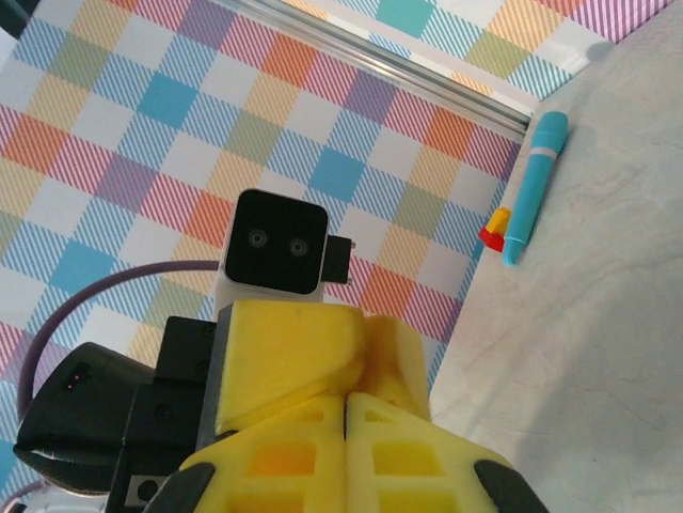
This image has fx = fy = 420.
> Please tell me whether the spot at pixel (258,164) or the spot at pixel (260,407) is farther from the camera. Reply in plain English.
The spot at pixel (258,164), by depth.
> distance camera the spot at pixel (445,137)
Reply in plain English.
Maybe 84.2 cm.
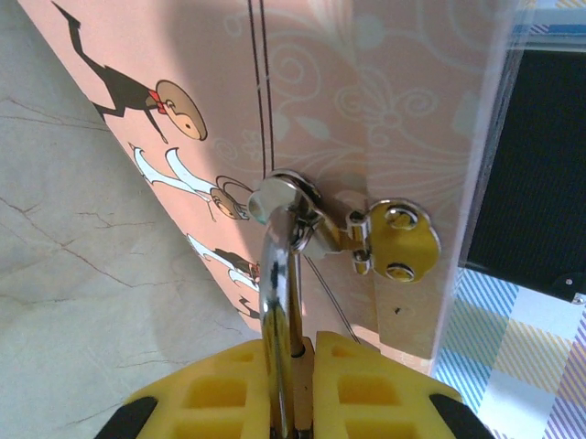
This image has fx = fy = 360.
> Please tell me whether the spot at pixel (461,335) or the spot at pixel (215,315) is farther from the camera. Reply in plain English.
The spot at pixel (461,335), by depth.
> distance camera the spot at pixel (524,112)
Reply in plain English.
Maybe 45.9 cm.
